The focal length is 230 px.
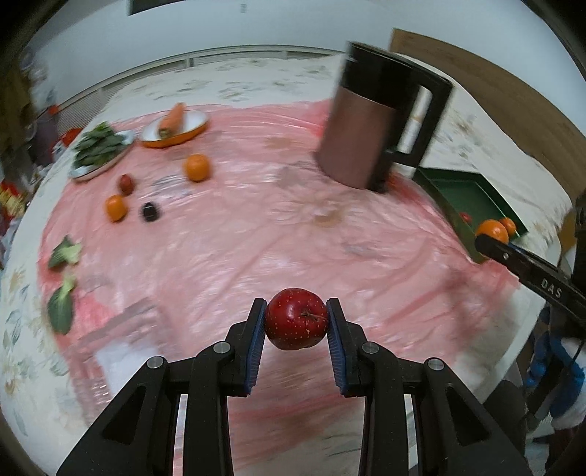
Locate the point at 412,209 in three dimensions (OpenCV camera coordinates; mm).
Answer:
(196, -62, 331)

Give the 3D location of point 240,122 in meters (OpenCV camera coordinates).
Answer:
(-0.120, -0.281, 0.440)

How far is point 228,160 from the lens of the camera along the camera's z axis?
35.2 cm

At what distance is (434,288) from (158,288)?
1.040ft

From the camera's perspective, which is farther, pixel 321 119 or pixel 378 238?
pixel 321 119

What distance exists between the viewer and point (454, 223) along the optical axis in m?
0.307

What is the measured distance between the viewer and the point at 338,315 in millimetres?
99

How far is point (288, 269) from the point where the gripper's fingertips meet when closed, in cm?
10.5

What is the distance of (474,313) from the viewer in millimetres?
209

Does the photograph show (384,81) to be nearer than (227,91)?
Yes

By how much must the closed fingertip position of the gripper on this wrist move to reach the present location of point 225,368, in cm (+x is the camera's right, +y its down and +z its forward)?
(-2.4, 0.8, -6.3)

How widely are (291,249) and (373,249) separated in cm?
10.1

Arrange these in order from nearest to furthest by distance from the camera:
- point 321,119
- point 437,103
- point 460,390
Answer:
1. point 460,390
2. point 437,103
3. point 321,119

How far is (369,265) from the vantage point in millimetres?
246

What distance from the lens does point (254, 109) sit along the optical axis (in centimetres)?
48.3

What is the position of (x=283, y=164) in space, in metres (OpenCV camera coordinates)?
(-0.017, -0.139, 0.359)

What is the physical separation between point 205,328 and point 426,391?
0.191 metres

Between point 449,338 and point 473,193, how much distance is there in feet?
1.392

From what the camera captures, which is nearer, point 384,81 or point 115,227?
point 384,81

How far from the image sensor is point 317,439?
0.442 ft

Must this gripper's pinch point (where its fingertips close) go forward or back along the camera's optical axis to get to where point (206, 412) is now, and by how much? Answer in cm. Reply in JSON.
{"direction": "back", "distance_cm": 8.6}

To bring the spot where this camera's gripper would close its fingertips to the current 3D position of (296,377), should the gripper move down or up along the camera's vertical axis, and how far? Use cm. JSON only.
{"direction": "down", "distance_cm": 7.5}

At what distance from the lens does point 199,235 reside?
25.5cm

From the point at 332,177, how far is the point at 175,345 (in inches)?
13.50

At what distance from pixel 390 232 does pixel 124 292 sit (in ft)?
1.135

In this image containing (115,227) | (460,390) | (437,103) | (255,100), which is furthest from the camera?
(255,100)

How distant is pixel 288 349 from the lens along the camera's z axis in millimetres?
103
